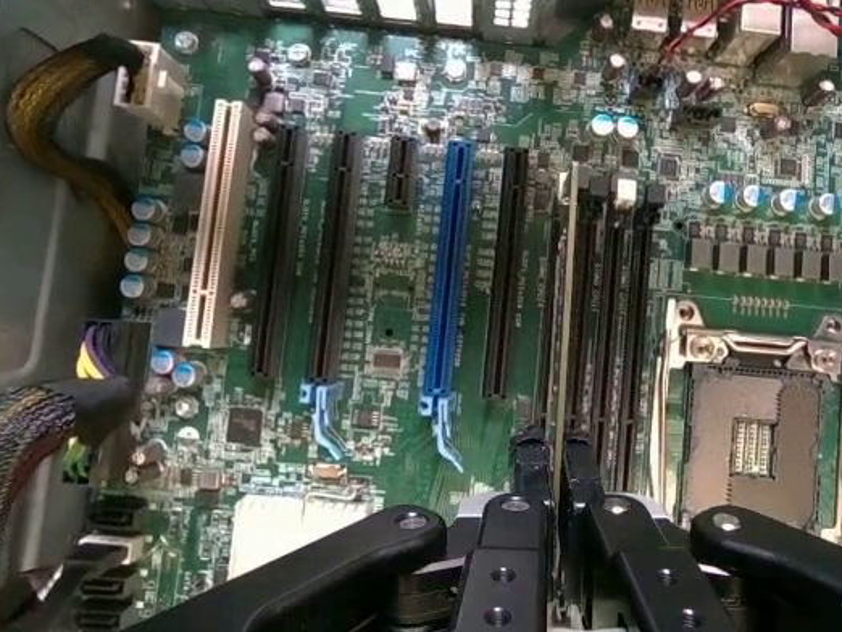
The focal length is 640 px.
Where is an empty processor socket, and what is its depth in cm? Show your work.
Pixel: (757, 432)
Endpoints: (688, 442), (817, 449)
Apparent size = sqrt((817 - 688)**2 + (449 - 442)**2) = 129 px
True size ~ 4.8 cm
Depth = focal length * true size / apparent size = 640 * 4.8 / 129 = 23.8 cm
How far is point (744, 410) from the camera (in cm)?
23.0
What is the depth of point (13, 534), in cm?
20.1
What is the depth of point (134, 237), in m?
0.218
